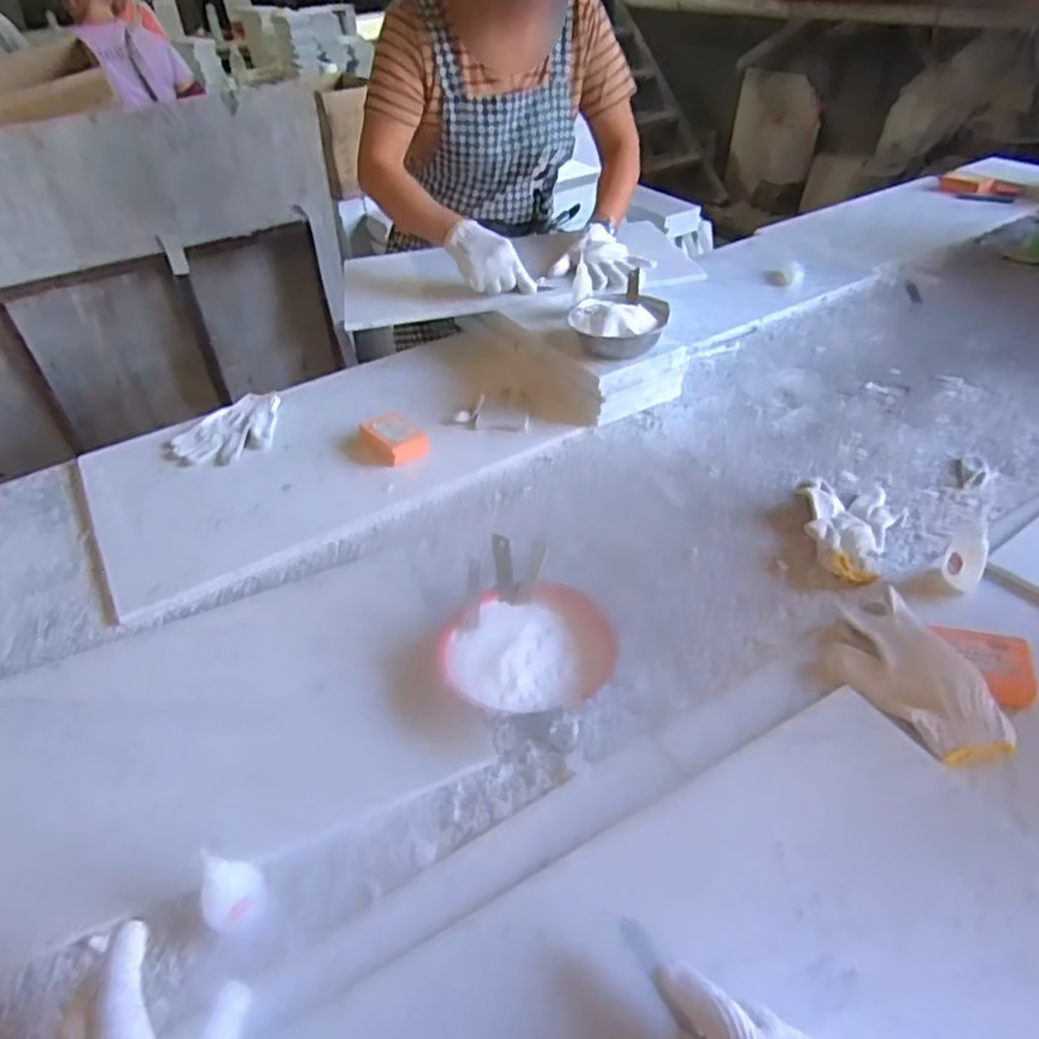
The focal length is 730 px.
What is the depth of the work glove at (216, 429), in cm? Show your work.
Endpoints: (169, 456), (280, 397)
True size ≈ 18.9 cm
Size in the image = sqrt((280 - 169)^2 + (456 - 397)^2) = 126 px
Depth = focal length * true size / size in the image = 730 * 18.9 / 126 = 109.5 cm
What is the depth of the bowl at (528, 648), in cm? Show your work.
Endpoints: (438, 647), (618, 647)
True size ≈ 17.5 cm
Size in the image = 618 - 438 = 180 px
Depth = focal length * true size / size in the image = 730 * 17.5 / 180 = 71.0 cm
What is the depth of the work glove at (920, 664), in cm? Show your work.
Endpoints: (838, 602), (999, 758)
True size ≈ 20.5 cm
Size in the image = sqrt((999 - 838)^2 + (758 - 602)^2) = 224 px
Depth = focal length * true size / size in the image = 730 * 20.5 / 224 = 66.8 cm
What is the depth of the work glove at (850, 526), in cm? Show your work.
Endpoints: (801, 482), (875, 579)
True size ≈ 14.1 cm
Size in the image = sqrt((875 - 801)^2 + (579 - 482)^2) = 122 px
Depth = focal length * true size / size in the image = 730 * 14.1 / 122 = 84.4 cm
